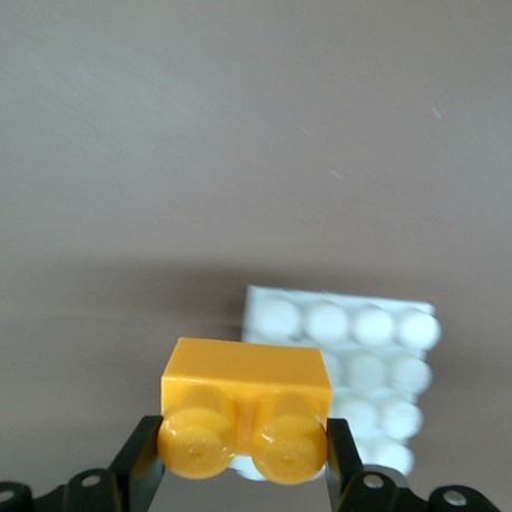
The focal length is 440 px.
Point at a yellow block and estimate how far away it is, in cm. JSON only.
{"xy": [235, 398], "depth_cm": 15.7}
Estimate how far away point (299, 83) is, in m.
0.27
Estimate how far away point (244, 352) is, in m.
0.18
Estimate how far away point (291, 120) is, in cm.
27.0
